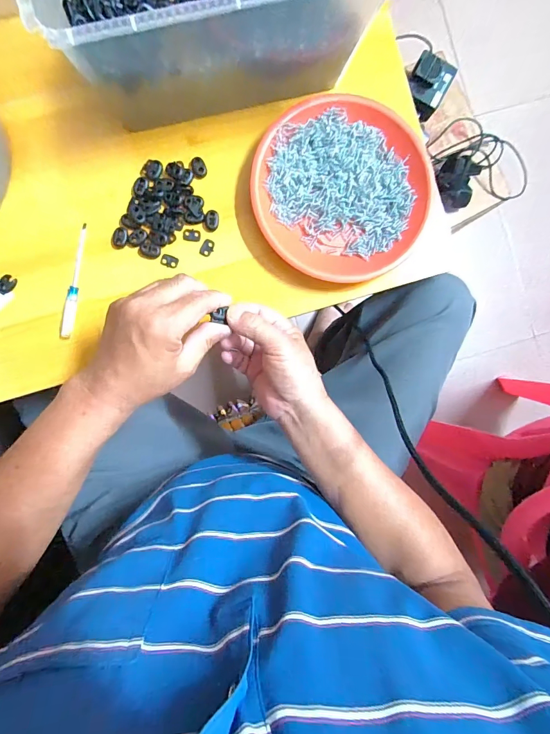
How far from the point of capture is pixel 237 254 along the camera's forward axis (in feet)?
1.329

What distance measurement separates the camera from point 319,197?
1.318 ft

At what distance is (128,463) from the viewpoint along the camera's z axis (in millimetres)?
473

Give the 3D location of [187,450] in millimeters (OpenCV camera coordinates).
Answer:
(-120, 115, 503)

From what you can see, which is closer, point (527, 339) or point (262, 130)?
point (262, 130)

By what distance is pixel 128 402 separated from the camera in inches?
12.02

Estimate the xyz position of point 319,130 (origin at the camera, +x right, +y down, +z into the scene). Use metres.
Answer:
(0.048, -0.255, 0.394)

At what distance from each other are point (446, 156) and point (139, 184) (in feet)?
1.953

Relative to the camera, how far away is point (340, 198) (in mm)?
403

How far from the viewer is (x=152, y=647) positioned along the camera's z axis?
20.0 centimetres

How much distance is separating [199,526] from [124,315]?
18.5cm

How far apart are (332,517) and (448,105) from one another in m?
0.816

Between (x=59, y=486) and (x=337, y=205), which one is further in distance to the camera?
(x=337, y=205)

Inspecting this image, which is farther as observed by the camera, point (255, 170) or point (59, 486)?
point (255, 170)

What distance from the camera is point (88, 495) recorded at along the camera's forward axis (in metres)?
0.449

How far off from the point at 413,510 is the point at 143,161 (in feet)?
1.499

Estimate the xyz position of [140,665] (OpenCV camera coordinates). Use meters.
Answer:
(-0.071, 0.156, 0.191)

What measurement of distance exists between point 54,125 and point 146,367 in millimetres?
308

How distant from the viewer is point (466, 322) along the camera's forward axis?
0.460m

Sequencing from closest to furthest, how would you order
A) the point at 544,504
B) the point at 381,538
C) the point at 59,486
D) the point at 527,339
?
the point at 59,486
the point at 381,538
the point at 544,504
the point at 527,339

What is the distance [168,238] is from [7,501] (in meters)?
0.285

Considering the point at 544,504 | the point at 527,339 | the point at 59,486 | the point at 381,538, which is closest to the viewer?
the point at 59,486

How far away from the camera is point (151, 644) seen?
0.201 m
